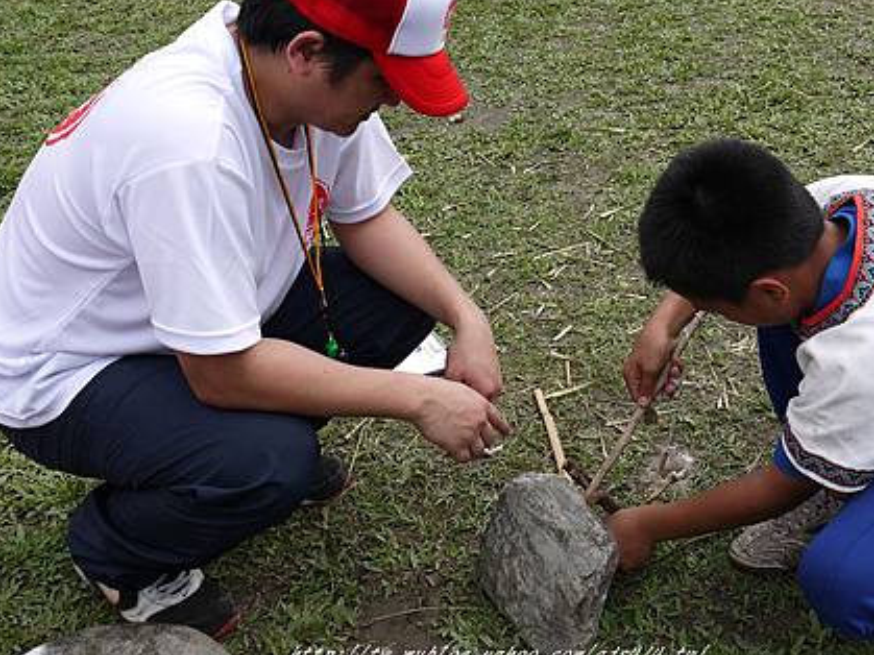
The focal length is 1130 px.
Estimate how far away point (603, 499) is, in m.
2.685
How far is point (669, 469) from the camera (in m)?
2.746
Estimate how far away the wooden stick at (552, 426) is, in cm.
284.3
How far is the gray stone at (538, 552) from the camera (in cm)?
229.9
